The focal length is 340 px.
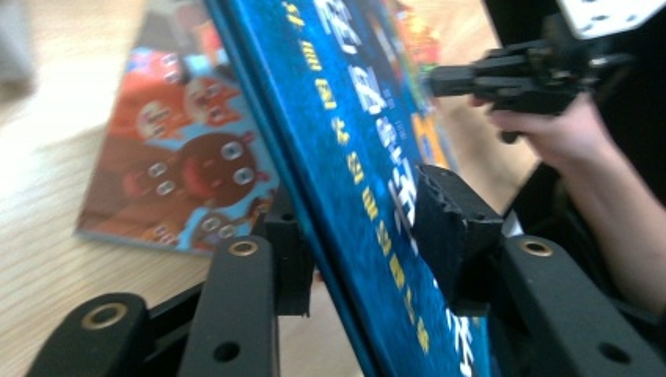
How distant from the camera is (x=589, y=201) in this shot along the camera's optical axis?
1.118ft

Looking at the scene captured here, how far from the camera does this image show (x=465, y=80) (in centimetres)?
31.4

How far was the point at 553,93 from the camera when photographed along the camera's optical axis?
284mm

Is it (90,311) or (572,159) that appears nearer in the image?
(90,311)

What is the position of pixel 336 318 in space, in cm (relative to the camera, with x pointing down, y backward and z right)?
(9.4, -24.6, 0.3)

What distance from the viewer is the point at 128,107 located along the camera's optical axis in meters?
0.167

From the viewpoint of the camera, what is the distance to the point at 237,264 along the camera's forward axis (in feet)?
0.218

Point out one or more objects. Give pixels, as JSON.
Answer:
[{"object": "book", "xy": [369, 157]}]

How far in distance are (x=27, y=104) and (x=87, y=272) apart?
0.084 m

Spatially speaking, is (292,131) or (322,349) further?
(322,349)

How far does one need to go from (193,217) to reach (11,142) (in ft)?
0.280

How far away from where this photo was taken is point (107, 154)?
158 mm

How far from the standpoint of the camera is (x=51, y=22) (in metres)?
0.171

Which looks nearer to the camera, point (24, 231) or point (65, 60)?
point (24, 231)

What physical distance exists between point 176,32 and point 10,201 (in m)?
0.115

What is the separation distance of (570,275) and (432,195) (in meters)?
0.037

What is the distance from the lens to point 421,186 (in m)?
0.100

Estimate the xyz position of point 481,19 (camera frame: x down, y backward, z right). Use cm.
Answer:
(-24.7, -49.5, 21.7)
